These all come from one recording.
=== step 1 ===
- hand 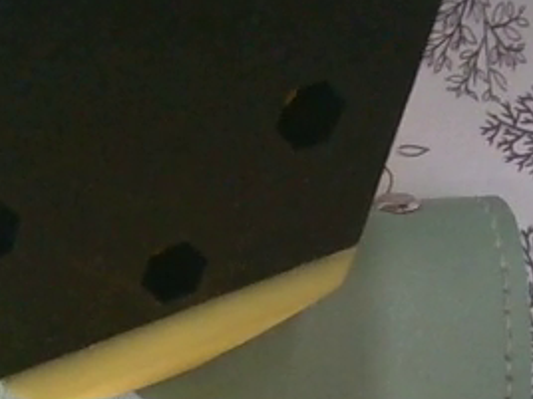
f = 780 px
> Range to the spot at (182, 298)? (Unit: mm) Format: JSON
{"result_mm": 69}
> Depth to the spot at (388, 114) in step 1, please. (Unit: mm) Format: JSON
{"result_mm": 68}
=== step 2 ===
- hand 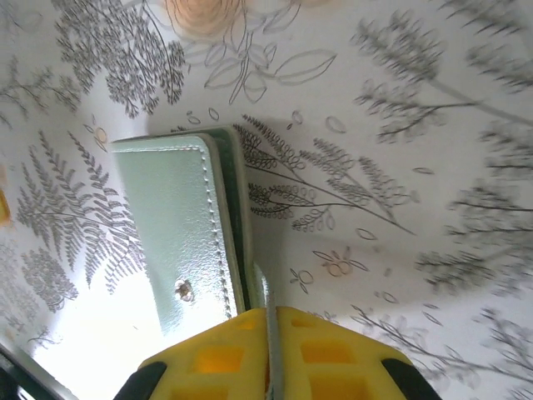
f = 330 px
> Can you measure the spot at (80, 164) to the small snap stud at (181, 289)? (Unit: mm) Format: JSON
{"result_mm": 103}
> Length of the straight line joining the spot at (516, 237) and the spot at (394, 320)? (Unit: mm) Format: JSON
{"result_mm": 47}
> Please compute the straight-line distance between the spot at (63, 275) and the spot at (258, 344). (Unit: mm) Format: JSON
{"result_mm": 214}
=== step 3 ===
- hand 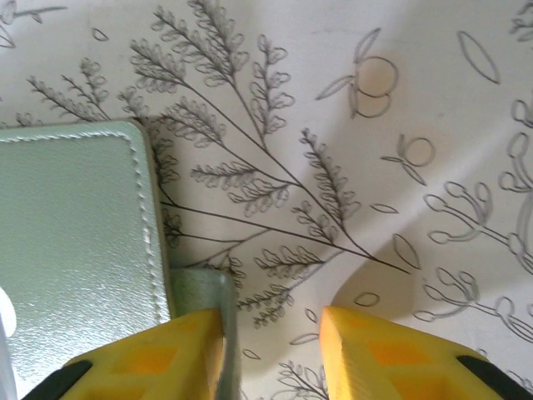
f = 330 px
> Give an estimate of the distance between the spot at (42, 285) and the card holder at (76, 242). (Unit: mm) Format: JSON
{"result_mm": 21}
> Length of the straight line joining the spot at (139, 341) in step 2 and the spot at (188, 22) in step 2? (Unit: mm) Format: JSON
{"result_mm": 181}
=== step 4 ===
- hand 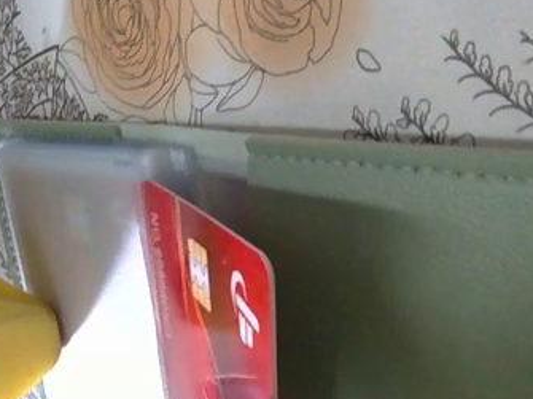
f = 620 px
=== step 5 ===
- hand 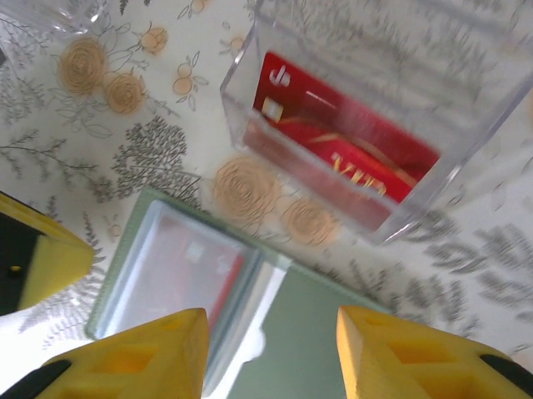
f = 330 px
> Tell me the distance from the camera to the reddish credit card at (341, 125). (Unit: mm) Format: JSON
{"result_mm": 139}
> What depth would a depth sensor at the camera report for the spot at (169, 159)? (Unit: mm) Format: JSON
{"result_mm": 204}
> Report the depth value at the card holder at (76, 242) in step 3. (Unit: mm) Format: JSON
{"result_mm": 94}
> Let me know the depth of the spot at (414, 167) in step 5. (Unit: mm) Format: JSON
{"result_mm": 131}
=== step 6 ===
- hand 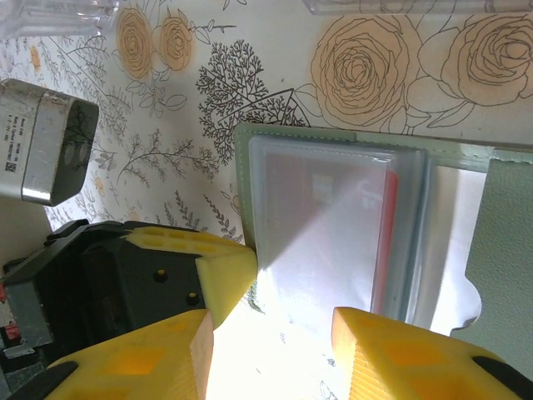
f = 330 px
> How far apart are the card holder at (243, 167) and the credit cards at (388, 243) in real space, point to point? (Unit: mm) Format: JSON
{"result_mm": 77}
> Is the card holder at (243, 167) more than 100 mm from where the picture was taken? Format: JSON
{"result": true}
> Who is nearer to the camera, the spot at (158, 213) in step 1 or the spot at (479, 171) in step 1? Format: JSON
{"result": "spot at (158, 213) in step 1"}
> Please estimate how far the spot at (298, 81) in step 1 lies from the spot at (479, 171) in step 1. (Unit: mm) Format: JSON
{"result_mm": 78}
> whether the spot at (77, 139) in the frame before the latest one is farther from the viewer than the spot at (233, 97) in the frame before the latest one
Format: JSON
{"result": true}
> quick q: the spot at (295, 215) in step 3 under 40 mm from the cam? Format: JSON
{"result": false}
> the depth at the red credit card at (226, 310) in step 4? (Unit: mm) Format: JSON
{"result_mm": 102}
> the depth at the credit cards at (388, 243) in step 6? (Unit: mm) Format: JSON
{"result_mm": 114}
